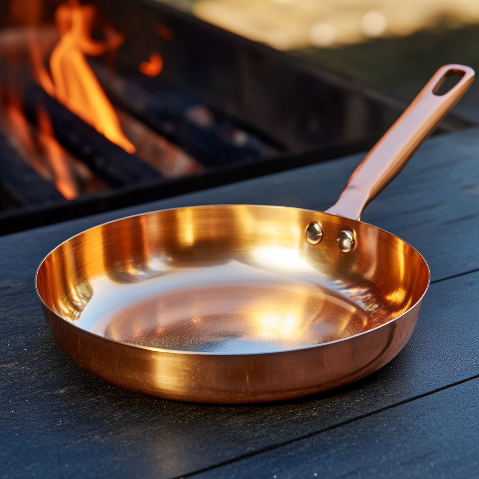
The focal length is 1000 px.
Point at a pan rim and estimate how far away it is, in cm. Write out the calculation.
Location: (238, 355)
Edge pixels: (37, 289), (428, 286)
Apparent size = sqrt((428 - 37)**2 + (289 - 286)**2) = 391 px
Actual size ~ 20.5 cm
Depth = focal length * actual size / apparent size = 1000 * 20.5 / 391 = 52.4 cm
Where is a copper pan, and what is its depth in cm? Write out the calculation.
Location: (247, 286)
Edge pixels: (59, 343), (404, 242)
Apparent size = sqrt((404 - 59)**2 + (343 - 242)**2) = 359 px
Actual size ~ 24.1 cm
Depth = focal length * actual size / apparent size = 1000 * 24.1 / 359 = 67.1 cm
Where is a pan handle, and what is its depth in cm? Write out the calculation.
Location: (401, 141)
Edge pixels: (338, 215), (464, 67)
Apparent size = sqrt((464 - 338)**2 + (215 - 67)**2) = 194 px
Actual size ~ 14.4 cm
Depth = focal length * actual size / apparent size = 1000 * 14.4 / 194 = 74.2 cm
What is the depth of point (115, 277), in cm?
69.6
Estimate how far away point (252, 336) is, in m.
0.63
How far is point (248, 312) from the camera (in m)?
0.66
